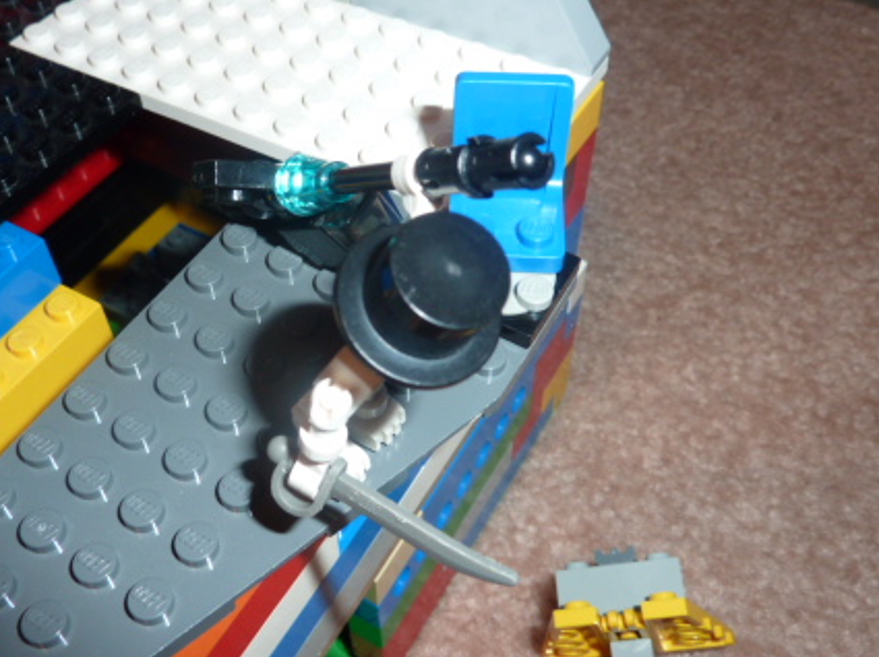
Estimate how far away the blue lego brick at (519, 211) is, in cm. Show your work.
Endpoints: (523, 73), (514, 272)
Actual size ≈ 2.8 cm
Apparent size = sqrt((523 - 514)^2 + (272 - 73)^2) = 199 px
Focal length ≈ 960 px
Depth = focal length * actual size / apparent size = 960 * 2.8 / 199 = 13.5 cm
